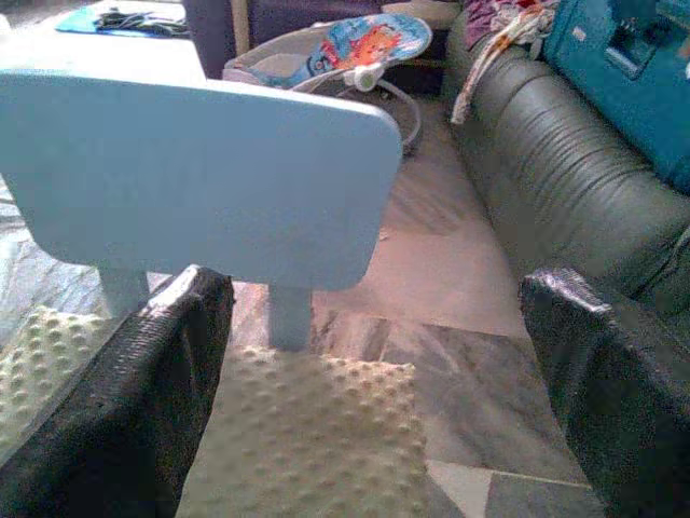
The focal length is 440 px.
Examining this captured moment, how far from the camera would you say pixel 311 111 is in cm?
35.8

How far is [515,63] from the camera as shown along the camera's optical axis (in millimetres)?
1062

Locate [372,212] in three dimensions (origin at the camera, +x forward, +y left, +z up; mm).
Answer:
(402, -23, 40)

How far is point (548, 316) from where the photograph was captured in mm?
92

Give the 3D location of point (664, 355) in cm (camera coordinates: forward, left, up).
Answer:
(6.5, -4.7, -1.5)

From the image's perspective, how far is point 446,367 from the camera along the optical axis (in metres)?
0.93

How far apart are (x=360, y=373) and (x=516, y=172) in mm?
685

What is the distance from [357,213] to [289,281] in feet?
0.34

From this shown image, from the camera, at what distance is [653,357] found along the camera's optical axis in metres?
0.07

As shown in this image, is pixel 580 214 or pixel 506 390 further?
pixel 506 390

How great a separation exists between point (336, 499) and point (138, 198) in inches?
12.44

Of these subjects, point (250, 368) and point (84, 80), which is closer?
point (84, 80)

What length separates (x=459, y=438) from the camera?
0.84m

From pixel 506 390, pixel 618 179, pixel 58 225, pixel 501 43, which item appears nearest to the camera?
pixel 58 225

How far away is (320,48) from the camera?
1.46 meters

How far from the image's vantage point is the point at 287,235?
0.42 meters

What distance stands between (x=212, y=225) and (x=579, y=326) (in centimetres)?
37.7

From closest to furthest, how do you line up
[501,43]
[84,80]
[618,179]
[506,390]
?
1. [84,80]
2. [618,179]
3. [506,390]
4. [501,43]

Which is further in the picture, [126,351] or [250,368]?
[250,368]

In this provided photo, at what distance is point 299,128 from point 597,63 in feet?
2.45

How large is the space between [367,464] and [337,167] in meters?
0.26

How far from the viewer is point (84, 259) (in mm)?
442

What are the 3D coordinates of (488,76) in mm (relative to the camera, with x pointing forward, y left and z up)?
(1123, -363, 463)
